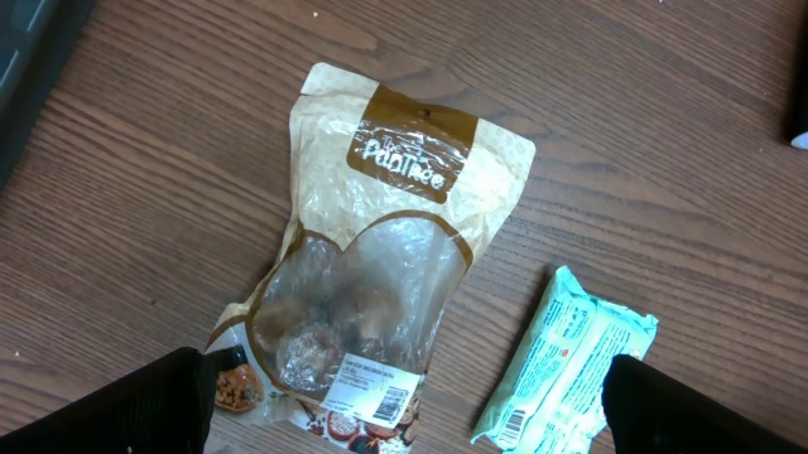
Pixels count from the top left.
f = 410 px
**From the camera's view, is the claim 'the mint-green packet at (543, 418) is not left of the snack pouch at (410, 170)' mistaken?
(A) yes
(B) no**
B

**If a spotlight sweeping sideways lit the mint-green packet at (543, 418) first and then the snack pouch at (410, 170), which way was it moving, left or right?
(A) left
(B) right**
A

